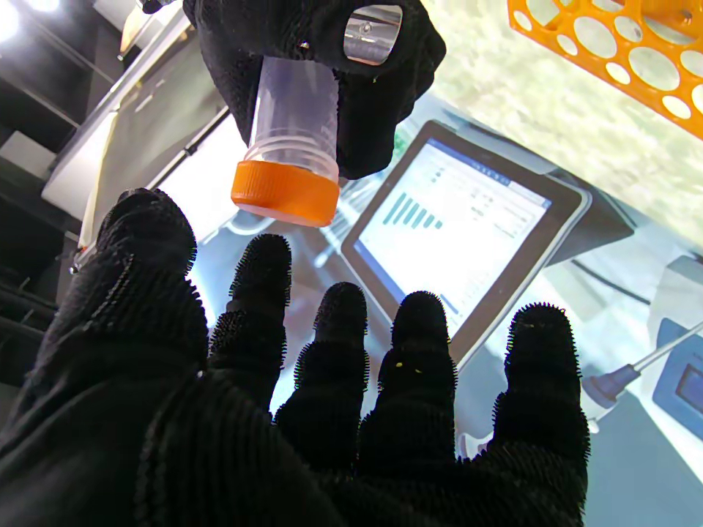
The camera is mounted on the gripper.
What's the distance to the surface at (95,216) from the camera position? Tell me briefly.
It's about 1.50 m away.
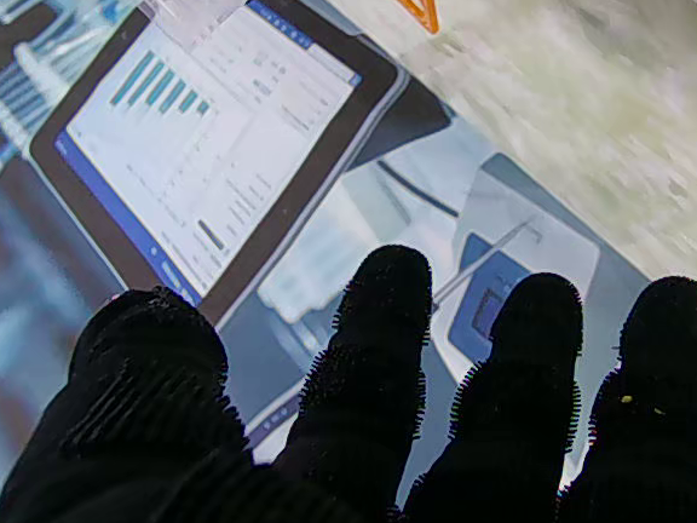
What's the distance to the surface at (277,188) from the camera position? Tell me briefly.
It's about 0.74 m away.
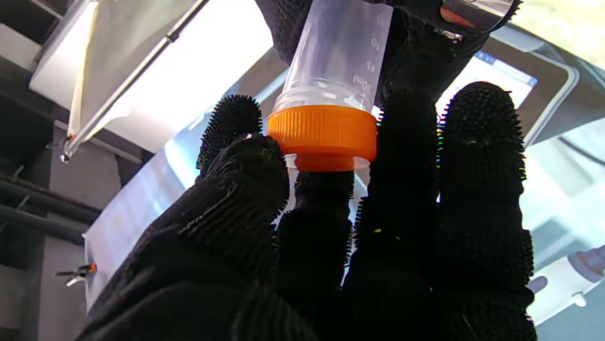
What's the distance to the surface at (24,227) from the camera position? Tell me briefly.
It's about 2.26 m away.
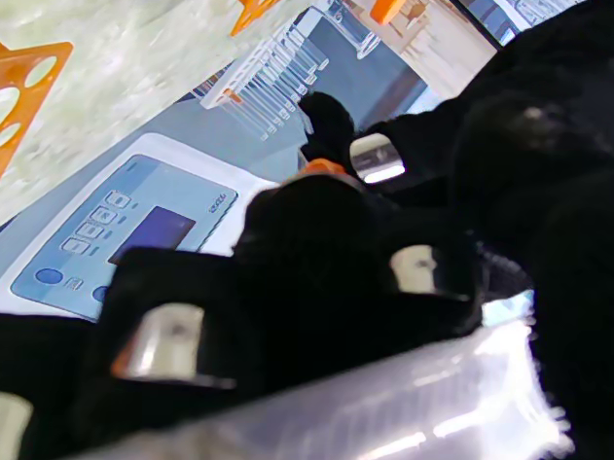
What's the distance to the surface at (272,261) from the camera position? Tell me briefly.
It's about 0.08 m away.
